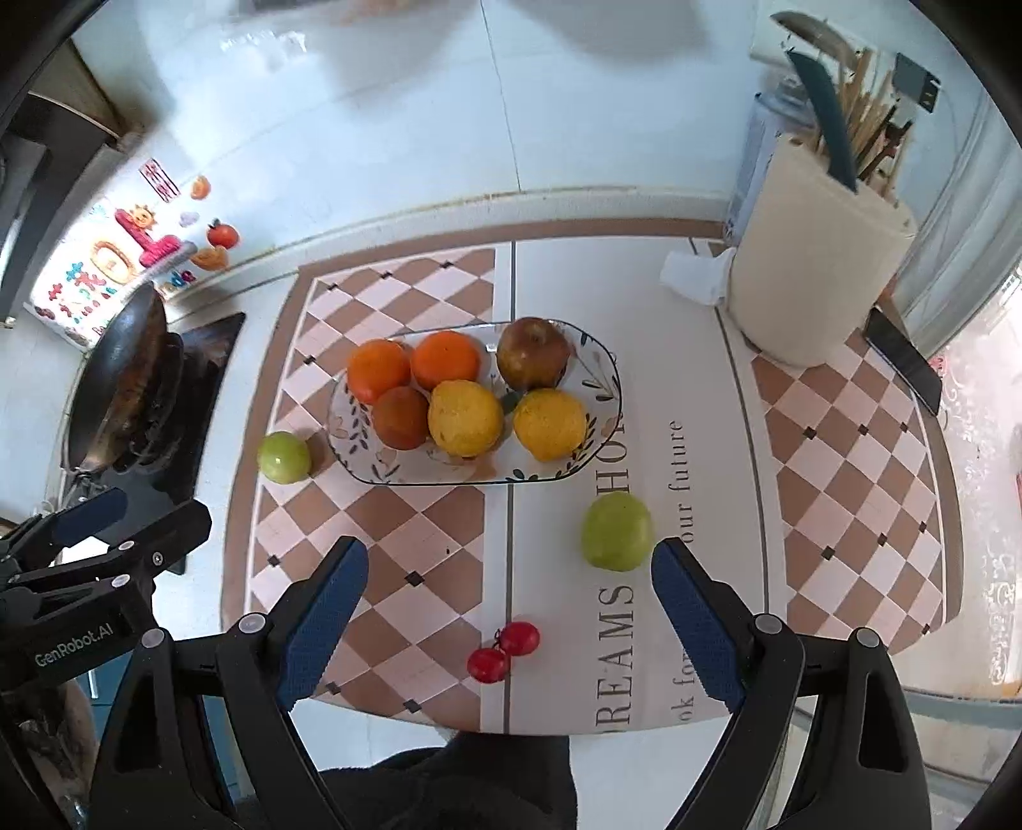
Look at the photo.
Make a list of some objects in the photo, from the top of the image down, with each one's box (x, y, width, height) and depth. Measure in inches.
1. white crumpled tissue: [660, 248, 76, 58], 14.9 in
2. oval patterned plate: [327, 320, 295, 166], 13.9 in
3. orange fruit: [411, 331, 69, 60], 13.2 in
4. orange fruit: [347, 339, 64, 66], 13.5 in
5. yellow lemon: [428, 380, 75, 78], 11.9 in
6. orange fruit: [371, 386, 58, 64], 12.5 in
7. yellow lemon: [514, 388, 72, 74], 11.6 in
8. green apple: [258, 432, 53, 52], 13.5 in
9. green apple: [581, 492, 72, 79], 10.6 in
10. red cherry: [496, 621, 44, 36], 10.8 in
11. red cherry: [467, 647, 43, 37], 10.5 in

